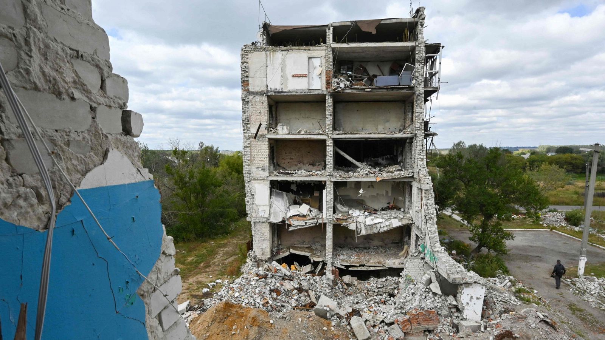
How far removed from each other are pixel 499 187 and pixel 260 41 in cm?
1459

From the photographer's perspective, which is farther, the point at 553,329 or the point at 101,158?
the point at 553,329

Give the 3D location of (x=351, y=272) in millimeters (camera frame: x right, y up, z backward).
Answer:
(2593, -5458, -14953)

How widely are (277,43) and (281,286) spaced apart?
39.3 feet

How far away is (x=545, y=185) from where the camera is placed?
29703 millimetres

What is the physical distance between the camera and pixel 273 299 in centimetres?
1077

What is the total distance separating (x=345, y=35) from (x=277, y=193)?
26.9 ft

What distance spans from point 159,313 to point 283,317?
7.24 meters

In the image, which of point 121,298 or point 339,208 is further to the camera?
point 339,208

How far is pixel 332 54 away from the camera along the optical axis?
42.2ft

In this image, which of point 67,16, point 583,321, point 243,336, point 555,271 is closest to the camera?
point 67,16

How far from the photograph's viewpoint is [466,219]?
1599 centimetres

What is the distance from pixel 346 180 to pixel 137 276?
11.0m

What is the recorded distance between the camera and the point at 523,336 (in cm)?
778

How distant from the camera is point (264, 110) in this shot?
13141 mm

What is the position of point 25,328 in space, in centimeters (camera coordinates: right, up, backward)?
(-168, -96, -170)

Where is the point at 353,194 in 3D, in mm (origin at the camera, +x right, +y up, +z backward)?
(2796, -1362, -15406)

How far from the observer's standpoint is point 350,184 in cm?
1534

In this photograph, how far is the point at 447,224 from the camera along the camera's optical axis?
78.6 ft

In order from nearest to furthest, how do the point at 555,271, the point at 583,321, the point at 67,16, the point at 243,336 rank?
the point at 67,16
the point at 243,336
the point at 583,321
the point at 555,271

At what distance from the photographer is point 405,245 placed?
14.3 meters

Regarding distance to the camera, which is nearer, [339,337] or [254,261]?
[339,337]

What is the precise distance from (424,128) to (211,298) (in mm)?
12023
